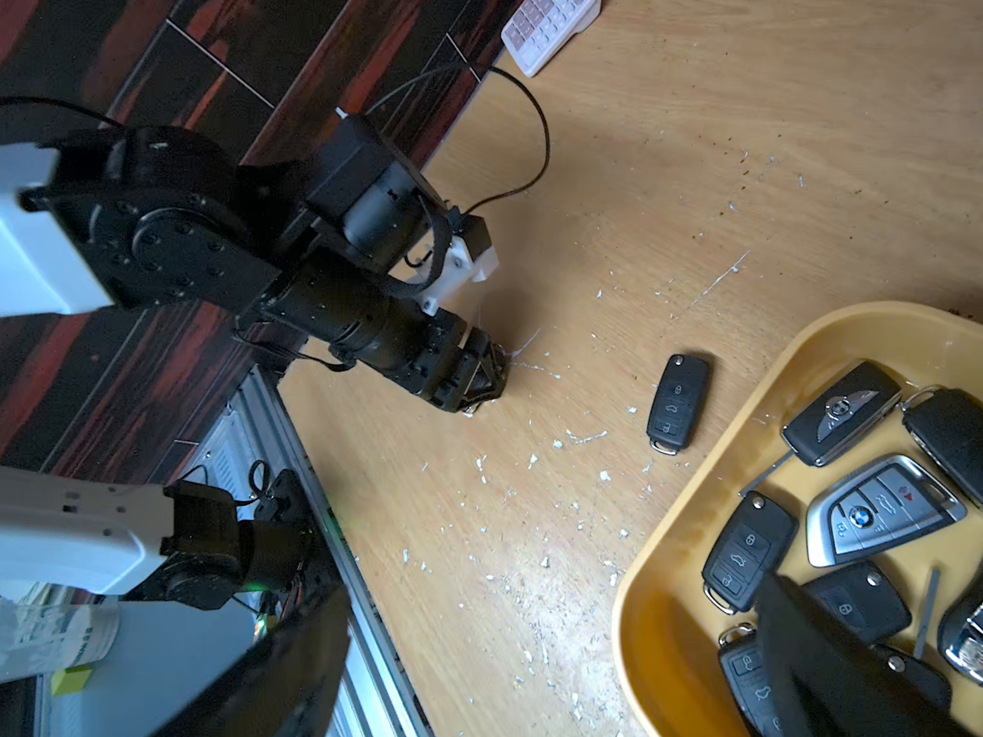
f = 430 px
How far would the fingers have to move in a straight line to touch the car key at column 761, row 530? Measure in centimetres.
21.7cm
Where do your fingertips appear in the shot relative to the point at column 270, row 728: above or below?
above
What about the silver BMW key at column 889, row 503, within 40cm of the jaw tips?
yes
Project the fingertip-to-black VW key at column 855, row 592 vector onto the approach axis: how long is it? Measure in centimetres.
9.2cm
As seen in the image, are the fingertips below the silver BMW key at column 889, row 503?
yes
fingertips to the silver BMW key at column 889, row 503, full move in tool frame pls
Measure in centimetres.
right 18.8cm, down 8.5cm and forward 11.7cm
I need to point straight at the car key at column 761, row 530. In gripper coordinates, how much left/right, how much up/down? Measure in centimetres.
right 13.0cm and down 11.7cm
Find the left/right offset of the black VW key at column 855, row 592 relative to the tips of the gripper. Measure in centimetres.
right 16.5cm
